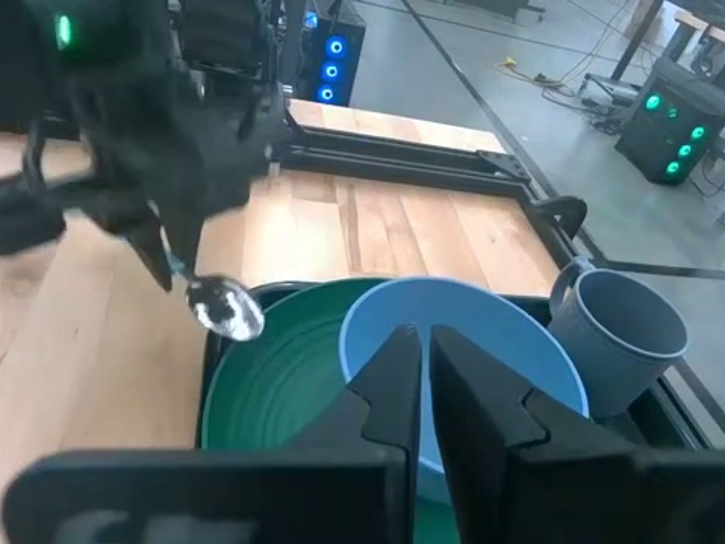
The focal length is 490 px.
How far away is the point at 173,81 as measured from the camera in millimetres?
251

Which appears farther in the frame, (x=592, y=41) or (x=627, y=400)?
(x=592, y=41)

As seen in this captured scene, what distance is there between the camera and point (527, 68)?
154.09 inches

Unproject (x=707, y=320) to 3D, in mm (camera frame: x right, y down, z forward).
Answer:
(1434, 201, 1972)

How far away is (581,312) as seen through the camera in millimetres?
338

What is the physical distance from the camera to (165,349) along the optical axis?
1.125 feet

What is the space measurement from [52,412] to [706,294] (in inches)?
98.62

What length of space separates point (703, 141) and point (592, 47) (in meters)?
1.87

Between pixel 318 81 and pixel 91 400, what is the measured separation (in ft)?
8.30

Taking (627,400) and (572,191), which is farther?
(572,191)

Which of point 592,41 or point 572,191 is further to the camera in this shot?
point 592,41

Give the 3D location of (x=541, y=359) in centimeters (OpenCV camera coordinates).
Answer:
(11.5, 5.6, 31.2)

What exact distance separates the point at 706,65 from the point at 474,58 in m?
1.65

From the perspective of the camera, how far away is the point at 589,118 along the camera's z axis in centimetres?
353.2

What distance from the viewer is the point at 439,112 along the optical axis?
2.96m

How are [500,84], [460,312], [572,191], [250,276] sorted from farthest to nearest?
1. [500,84]
2. [572,191]
3. [250,276]
4. [460,312]

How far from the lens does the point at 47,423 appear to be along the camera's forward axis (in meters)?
0.29

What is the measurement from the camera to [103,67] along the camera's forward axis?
0.786 ft

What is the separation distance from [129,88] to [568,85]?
13.740 ft

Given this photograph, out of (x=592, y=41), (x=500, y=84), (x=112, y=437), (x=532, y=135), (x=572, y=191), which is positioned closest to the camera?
(x=112, y=437)

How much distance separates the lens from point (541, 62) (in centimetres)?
404.6

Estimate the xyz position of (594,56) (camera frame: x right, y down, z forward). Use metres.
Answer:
(2.022, -1.875, 4.189)

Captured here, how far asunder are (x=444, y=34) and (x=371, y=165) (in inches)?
169.64
